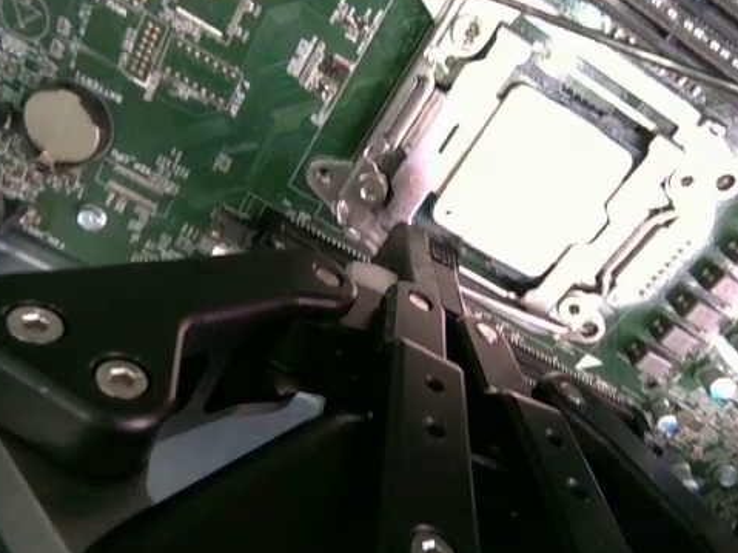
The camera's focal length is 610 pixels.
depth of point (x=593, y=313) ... 7.3 inches
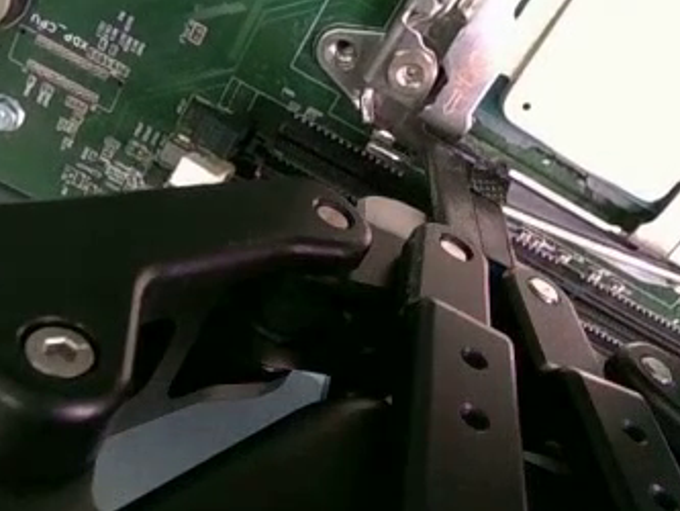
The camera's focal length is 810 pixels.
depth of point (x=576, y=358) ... 4.3 inches
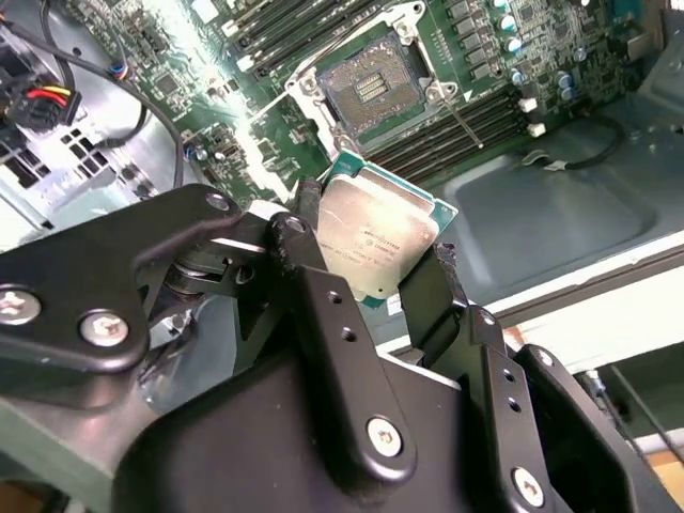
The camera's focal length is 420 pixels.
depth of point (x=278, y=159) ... 12.7 inches
